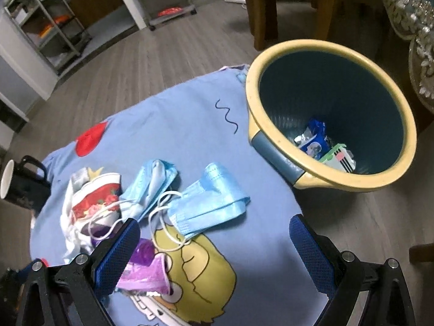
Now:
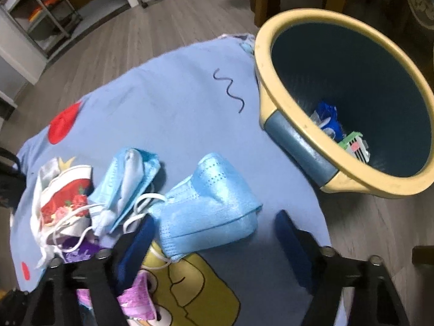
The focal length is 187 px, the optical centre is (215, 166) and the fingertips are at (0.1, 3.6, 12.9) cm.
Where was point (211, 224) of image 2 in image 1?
[213, 208]
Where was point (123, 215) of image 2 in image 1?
[149, 208]
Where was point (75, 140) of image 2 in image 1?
[103, 153]
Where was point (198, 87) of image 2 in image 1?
[204, 114]
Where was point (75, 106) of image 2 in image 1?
[101, 125]
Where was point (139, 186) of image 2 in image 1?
[162, 186]
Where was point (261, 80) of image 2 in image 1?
[249, 108]
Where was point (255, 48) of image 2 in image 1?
[246, 82]
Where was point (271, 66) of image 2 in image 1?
[257, 97]
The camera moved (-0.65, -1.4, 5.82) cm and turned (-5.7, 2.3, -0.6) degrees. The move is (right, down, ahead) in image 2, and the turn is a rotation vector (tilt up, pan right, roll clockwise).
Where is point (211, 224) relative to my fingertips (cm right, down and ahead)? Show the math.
Same point in image 1: (213, 208)
Lens distortion: small
Without the rotation = (213, 208) rotated by (5.7, -2.3, 0.6) degrees = (205, 189)
Shift in y = 189 − 224 = -35 px
Pixels from centre = 189 − 166 = 23 px
Depth = (focal length × move down − pixels from centre × move ahead) / shift = (187 × (-1.4) − 23 × 5.82) / (-35) = (-261.8 − 133.86) / (-35) = -395.66 / (-35) = 11.3 cm
Right of the camera = (x − centre x) × depth / focal length = (211 − 215) × 11.3 / 187 = -0.2 cm
Down from the camera = (y − centre y) × depth / focal length = (224 − 166) × 11.3 / 187 = 3.5 cm
From the fingertips = (right, down, depth) − fingertips = (-0.2, 3.5, 11.3) − (0.1, 3.6, 12.9) = (-0.3, -0.1, -1.6) cm
If I closed now, would that point be between the fingertips? yes
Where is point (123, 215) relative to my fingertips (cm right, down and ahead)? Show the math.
Same point in image 1: (149, 208)
Lens distortion: too large to triangulate
Estimated depth ≈ 13.5 cm
Right of the camera ≈ -7.5 cm
Down from the camera ≈ 4.0 cm
From the fingertips = (right, down, depth) − fingertips = (-7.5, 4.0, 13.5) − (0.1, 3.6, 12.9) = (-7.6, 0.4, 0.6) cm
If I closed now, would that point be between the fingertips? no
